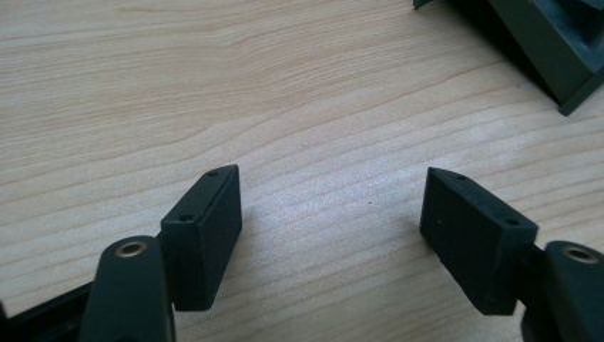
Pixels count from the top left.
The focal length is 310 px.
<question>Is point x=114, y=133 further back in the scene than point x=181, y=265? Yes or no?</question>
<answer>Yes</answer>
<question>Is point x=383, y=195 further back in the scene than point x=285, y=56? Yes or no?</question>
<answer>No</answer>
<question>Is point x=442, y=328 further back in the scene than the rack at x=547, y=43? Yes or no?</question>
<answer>No</answer>
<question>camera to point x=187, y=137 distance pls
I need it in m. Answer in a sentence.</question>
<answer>Point x=187, y=137 sits 0.13 meters from the camera.</answer>
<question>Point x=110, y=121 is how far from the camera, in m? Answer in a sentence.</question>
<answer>The range from the camera to point x=110, y=121 is 0.13 meters.</answer>
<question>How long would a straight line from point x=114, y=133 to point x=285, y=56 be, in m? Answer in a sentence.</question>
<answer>The distance of point x=114, y=133 from point x=285, y=56 is about 0.09 meters.</answer>
